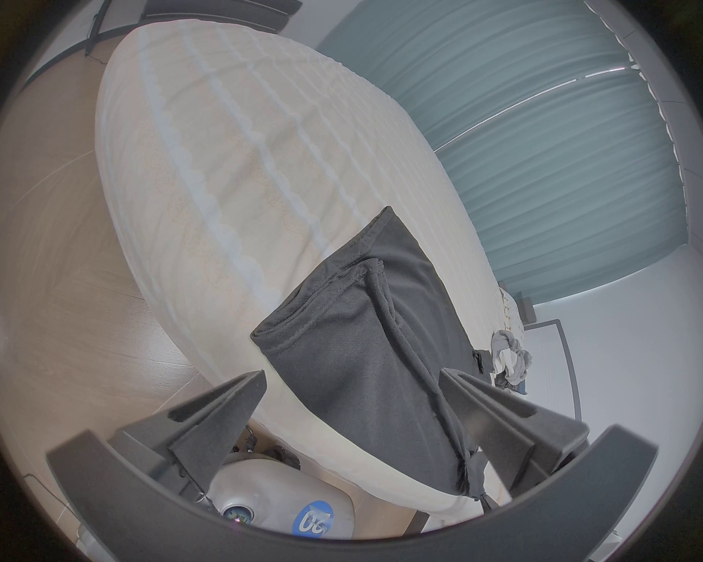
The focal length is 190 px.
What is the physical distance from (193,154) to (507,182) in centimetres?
182.5

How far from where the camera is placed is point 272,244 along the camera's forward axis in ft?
0.47

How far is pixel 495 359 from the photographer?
55.1cm

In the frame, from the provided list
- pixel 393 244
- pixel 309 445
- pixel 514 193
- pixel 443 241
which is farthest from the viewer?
pixel 514 193

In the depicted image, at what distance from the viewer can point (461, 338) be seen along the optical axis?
354 millimetres

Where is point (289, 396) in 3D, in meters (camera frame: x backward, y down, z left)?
(-0.126, 0.087, 0.046)

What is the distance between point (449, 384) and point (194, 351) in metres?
0.15

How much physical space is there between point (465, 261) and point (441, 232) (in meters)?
0.19

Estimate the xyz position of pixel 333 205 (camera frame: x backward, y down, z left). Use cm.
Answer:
(-20.5, -8.6, 1.9)

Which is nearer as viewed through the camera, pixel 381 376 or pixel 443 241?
pixel 381 376

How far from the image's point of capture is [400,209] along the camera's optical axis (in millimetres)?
326

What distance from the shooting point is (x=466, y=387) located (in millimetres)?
66

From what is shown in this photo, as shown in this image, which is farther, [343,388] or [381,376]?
[381,376]

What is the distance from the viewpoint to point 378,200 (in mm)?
280

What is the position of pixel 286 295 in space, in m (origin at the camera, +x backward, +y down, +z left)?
(-0.141, 0.011, 0.049)

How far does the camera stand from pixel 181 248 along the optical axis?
96 mm

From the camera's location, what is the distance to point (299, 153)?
190 millimetres

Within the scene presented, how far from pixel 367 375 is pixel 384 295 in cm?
8.5

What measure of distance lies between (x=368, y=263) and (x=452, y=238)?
1.553ft

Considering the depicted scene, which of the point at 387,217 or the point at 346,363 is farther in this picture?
the point at 387,217

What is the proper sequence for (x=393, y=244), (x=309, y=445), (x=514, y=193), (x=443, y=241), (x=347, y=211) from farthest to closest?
(x=514, y=193) → (x=443, y=241) → (x=393, y=244) → (x=347, y=211) → (x=309, y=445)

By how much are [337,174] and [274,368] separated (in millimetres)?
230

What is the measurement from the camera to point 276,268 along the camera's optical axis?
14.1 cm
